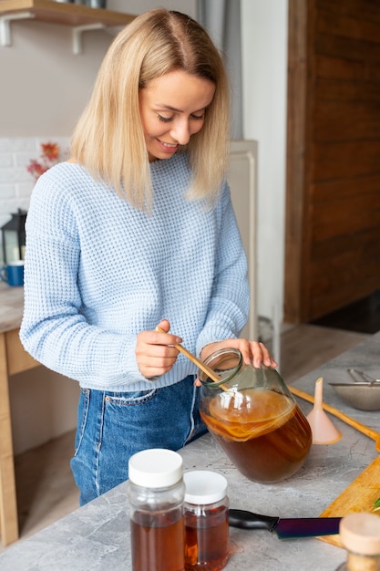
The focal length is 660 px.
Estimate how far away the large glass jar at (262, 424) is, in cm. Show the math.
Opposite edges: (213, 352), (290, 478)
True size: about 20.7 cm
Size in pixels = sqrt((290 - 213)^2 + (478 - 352)^2) = 148 px
Depth = focal length * true size / size in pixels = 660 * 20.7 / 148 = 92.3 cm
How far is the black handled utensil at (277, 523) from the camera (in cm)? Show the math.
Opposite edges: (228, 521), (339, 530)
True size: about 14.4 cm
Size in pixels = sqrt((339 - 228)^2 + (530 - 521)^2) = 111 px
Depth = focal length * true size / size in pixels = 660 * 14.4 / 111 = 85.6 cm
